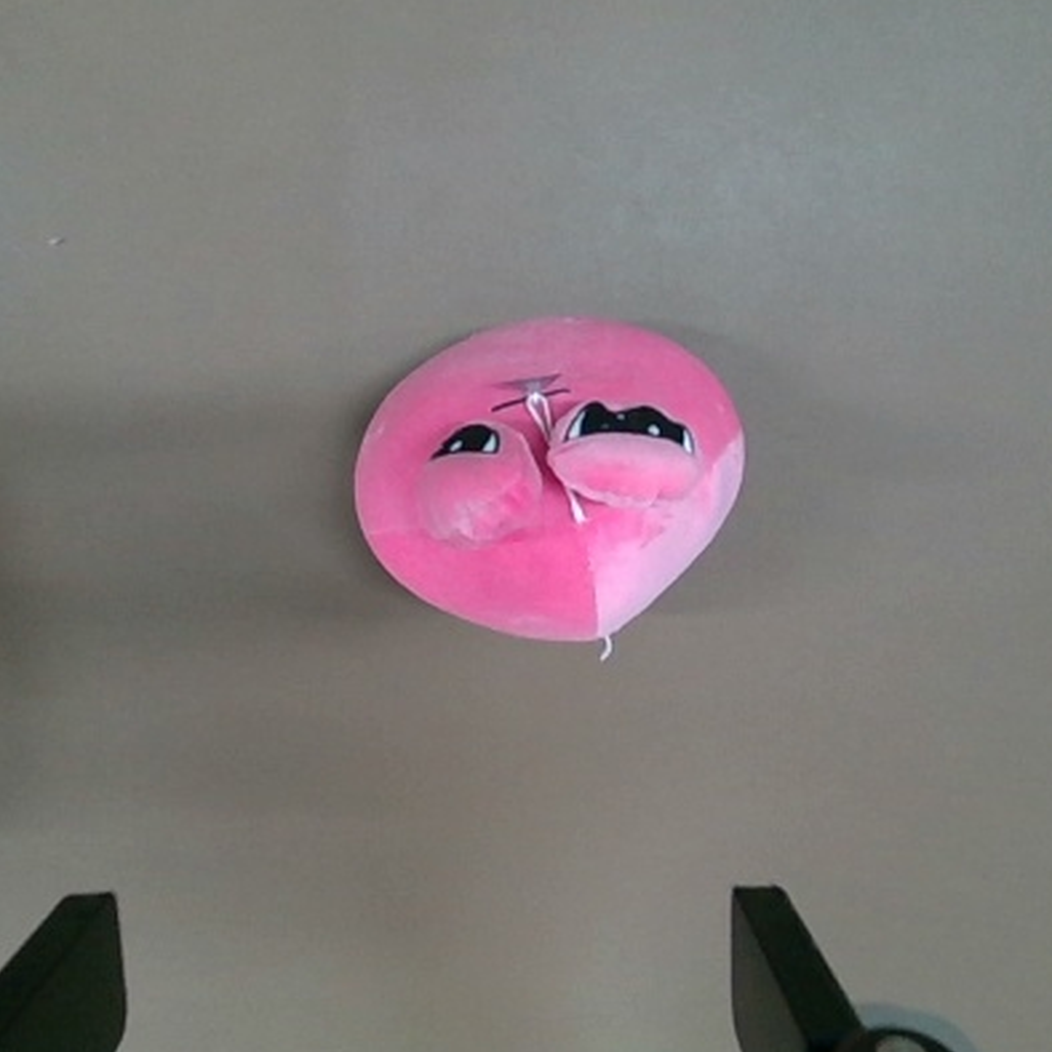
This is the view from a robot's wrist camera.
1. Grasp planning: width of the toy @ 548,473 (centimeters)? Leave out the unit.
16.7
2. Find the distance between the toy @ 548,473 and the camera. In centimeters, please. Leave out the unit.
41.9
